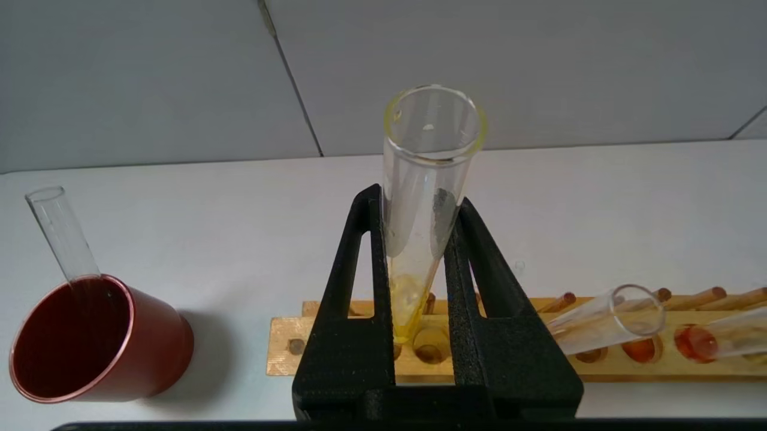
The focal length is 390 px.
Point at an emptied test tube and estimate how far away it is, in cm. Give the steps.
Pixel: (621, 318)
Opposite edges: (600, 296), (612, 344)
Size in pixels = sqrt((612 - 600)**2 + (344 - 296)**2) = 49 px
True size ~ 1.8 cm
Depth = focal length * true size / size in pixels = 390 * 1.8 / 49 = 14.3 cm
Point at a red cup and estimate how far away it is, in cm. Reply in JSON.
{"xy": [105, 351], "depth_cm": 31.7}
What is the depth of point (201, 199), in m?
0.407
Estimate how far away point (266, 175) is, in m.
0.413
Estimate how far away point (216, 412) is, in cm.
30.8
